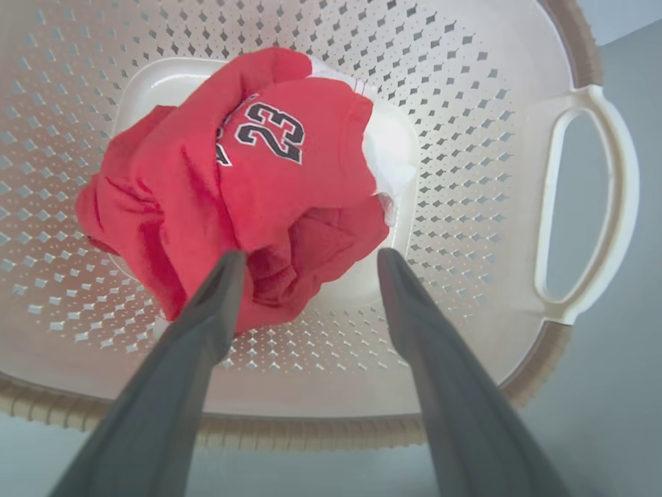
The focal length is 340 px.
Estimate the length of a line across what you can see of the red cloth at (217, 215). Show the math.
Real size ≈ 16.6 cm
Opposite edges: (141, 281), (358, 95)
Size in pixels = √((358 - 141)² + (281 - 95)²) = 286 px
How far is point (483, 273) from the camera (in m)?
0.220
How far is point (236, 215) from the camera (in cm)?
17.0
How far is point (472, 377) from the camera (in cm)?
6.4
